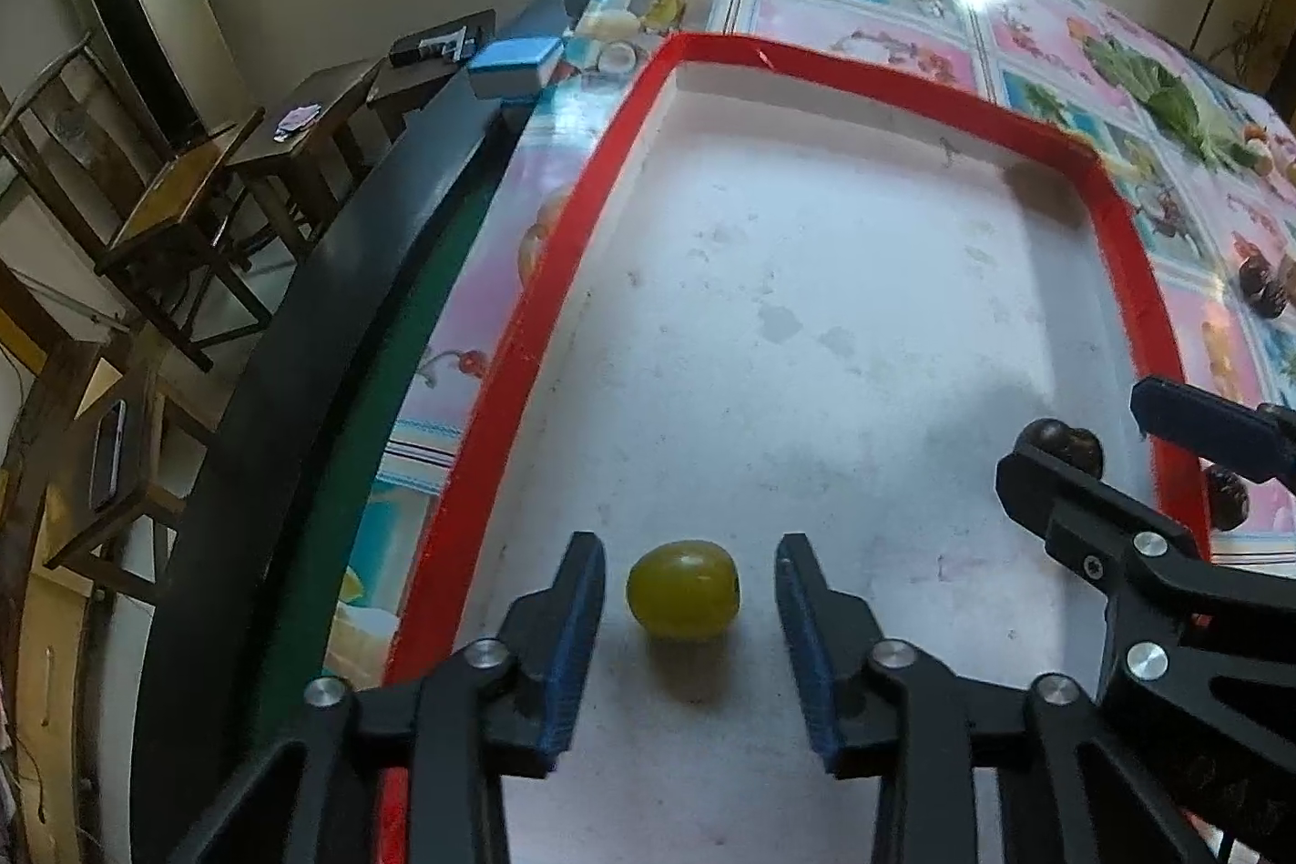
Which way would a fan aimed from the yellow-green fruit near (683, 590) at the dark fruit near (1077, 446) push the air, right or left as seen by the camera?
right
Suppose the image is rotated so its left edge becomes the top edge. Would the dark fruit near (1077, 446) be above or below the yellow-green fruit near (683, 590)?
below
